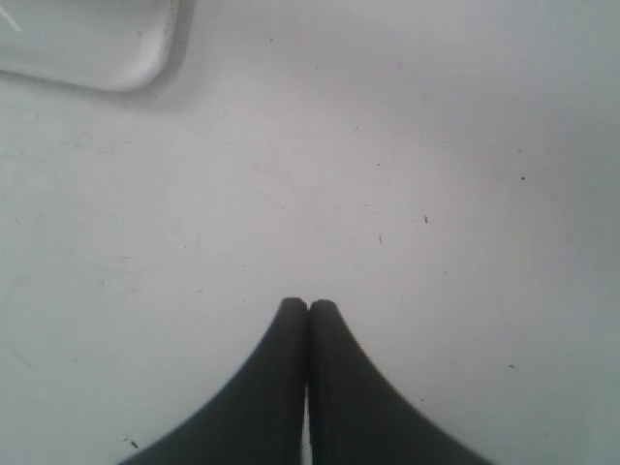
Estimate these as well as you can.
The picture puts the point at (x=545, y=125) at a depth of 350 millimetres.
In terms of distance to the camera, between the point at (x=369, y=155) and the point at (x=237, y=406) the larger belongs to the point at (x=369, y=155).
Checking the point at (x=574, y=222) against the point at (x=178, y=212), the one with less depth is the point at (x=178, y=212).
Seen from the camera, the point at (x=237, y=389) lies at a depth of 77 millimetres.
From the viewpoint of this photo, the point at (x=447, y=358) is 318 millimetres away.
